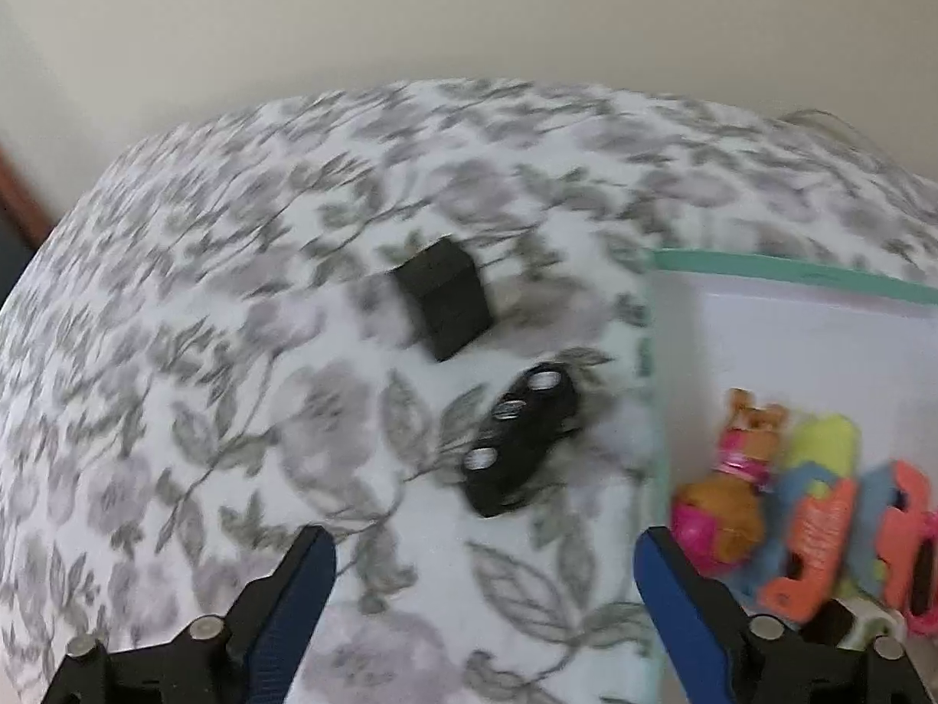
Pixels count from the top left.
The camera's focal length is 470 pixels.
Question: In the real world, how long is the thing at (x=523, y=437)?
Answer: around 7.4 centimeters

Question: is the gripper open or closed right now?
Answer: It's open, with a wide gap between the two fingers.

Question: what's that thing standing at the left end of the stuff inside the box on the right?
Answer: It's a small orange-brown animal figure with pink parts.

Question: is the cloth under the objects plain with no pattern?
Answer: No, it has a floral pattern with leaves and flowers.

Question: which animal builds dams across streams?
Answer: The beaver

